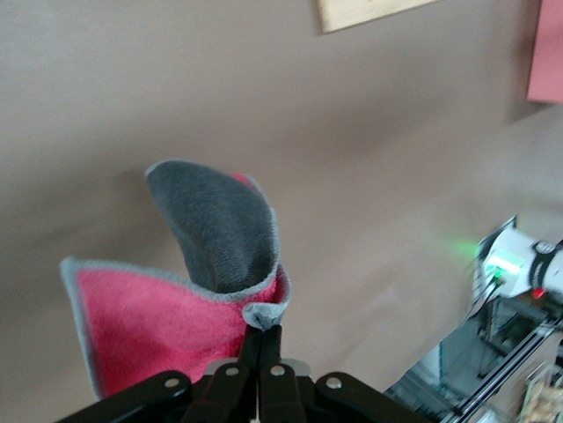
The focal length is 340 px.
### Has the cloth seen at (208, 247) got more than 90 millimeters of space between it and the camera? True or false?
True

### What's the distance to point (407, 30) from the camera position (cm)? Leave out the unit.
57.6

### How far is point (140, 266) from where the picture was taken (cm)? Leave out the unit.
45.8

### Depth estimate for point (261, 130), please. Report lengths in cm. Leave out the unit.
49.4

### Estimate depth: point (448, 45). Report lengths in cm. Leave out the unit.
64.1

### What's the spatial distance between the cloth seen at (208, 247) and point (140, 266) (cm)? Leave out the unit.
30.8

